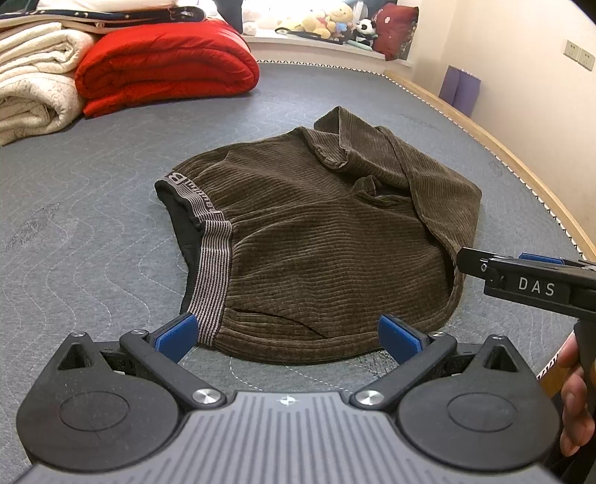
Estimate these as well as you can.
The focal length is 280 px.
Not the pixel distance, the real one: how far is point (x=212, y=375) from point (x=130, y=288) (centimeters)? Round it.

16 centimeters

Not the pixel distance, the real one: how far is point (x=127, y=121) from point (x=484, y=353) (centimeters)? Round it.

86 centimeters

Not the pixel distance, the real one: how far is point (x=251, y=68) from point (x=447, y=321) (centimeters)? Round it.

85 centimeters

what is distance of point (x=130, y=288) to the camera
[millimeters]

Somewhere near 324 millimeters.

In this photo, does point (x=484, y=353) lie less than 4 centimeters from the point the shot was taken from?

no

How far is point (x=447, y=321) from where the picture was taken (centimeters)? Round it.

It's about 36 centimeters away.

